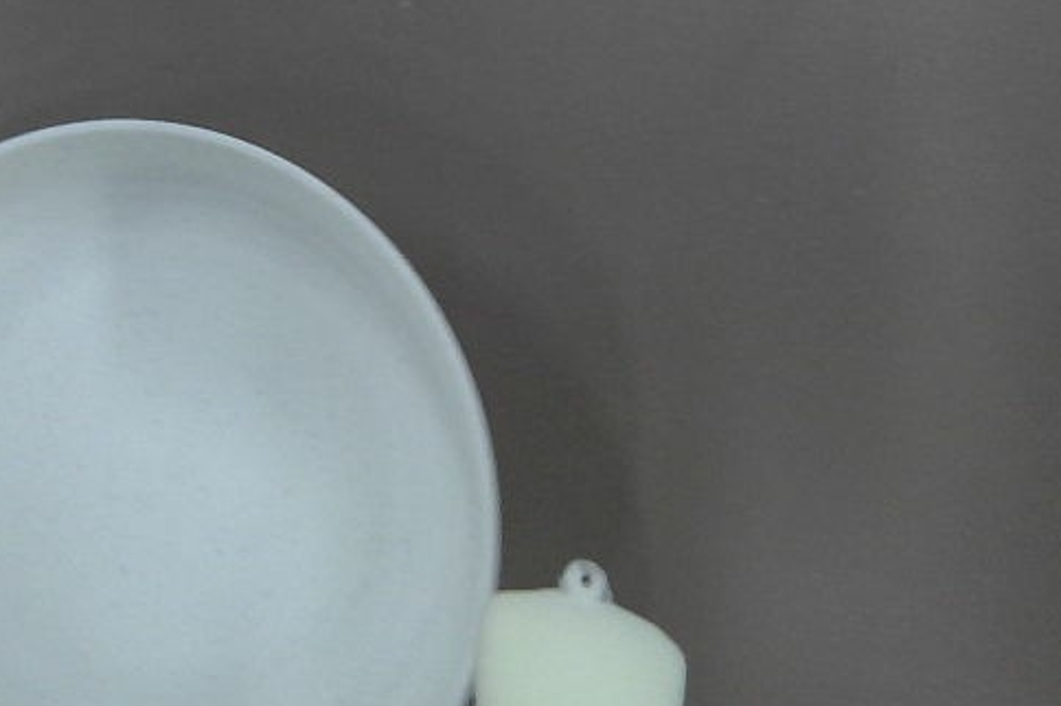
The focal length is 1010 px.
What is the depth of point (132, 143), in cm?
26.5
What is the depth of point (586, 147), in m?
0.272
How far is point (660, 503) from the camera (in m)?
0.261
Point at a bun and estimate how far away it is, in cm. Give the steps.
Pixel: (582, 687)
Edge pixels: (476, 669), (687, 669)
Apparent size = 687 − 476 = 211 px
Real size ≈ 3.6 cm
Distance = focal length × real size ÷ apparent size = 1010 × 3.6 ÷ 211 = 17.2 cm
